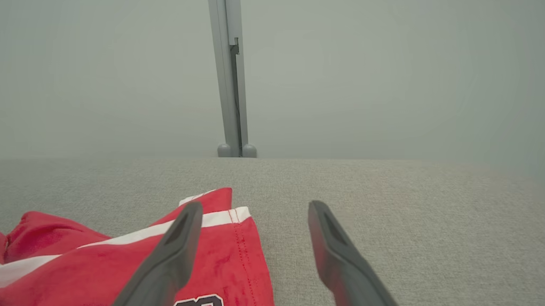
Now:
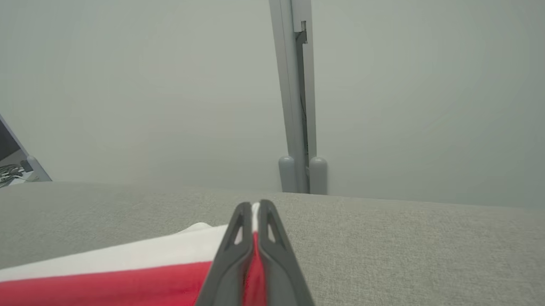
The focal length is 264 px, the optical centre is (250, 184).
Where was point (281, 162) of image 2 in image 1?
[219, 148]
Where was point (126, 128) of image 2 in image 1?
[71, 118]
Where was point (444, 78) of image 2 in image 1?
[332, 87]
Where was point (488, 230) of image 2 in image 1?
[344, 165]
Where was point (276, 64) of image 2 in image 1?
[215, 69]
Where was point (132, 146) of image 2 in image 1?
[75, 137]
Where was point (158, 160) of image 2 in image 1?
[103, 150]
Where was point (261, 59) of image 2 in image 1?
[203, 64]
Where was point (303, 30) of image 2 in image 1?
[236, 44]
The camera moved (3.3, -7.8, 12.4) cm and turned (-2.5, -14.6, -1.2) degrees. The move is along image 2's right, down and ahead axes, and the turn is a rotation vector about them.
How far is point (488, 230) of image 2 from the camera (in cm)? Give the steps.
In image 1: (344, 165)
Lens distortion: too large to triangulate
Estimated depth ≈ 21.2 cm
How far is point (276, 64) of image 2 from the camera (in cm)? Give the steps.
In image 1: (215, 69)
Lens distortion: small
With the camera's turn undone = (215, 69) rotated by (2.5, 14.6, 1.2) degrees = (285, 55)
Shift in x = 285 - 276 = 9 px, too small to triangulate
Estimated depth ≈ 50.0 cm
